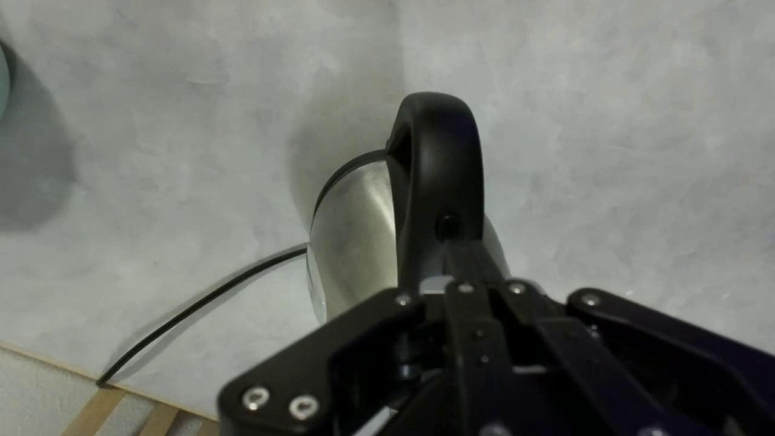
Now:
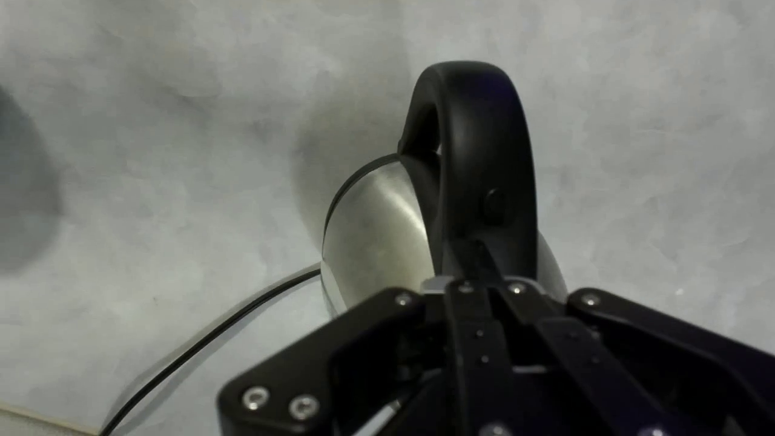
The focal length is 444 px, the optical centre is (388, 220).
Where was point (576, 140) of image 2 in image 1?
[550, 150]
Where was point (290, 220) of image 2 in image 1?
[283, 202]
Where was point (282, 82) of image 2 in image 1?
[284, 76]
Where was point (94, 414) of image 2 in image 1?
[95, 361]
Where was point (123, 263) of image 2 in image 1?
[129, 229]
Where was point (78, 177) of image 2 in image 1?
[91, 149]
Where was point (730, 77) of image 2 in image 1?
[696, 104]
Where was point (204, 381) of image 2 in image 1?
[195, 340]
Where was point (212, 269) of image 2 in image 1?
[210, 241]
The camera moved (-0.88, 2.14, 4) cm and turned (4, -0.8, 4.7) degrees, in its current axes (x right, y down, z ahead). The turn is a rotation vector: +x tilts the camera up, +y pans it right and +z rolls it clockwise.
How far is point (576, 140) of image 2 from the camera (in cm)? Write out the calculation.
Match in image 1: (550, 150)
Lens distortion: small
With the camera's turn undone = (550, 150) rotated by (-4, 0.8, -4.7) degrees = (550, 168)
Parallax in y = 168 - 140 = 28 px
Pixels from centre = 168 - 220 = -52 px
Depth = (focal length * move down - pixels from centre * move ahead) / parallax = (444 * 2.14 - (-52) * 4) / 28 = (950.16 - (-208)) / 28 = 1158.16 / 28 = 41.4 cm
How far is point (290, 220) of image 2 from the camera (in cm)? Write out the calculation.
Match in image 1: (283, 202)
Lens distortion: small
With the camera's turn undone = (283, 202) rotated by (-4, 0.8, -4.7) degrees = (290, 241)
Parallax in y = 241 - 220 = 21 px
Pixels from centre = 241 - 220 = 21 px
Depth = (focal length * move down - pixels from centre * move ahead) / parallax = (444 * 2.14 - 21 * 4) / 21 = (950.16 - 84) / 21 = 866.16 / 21 = 41.2 cm
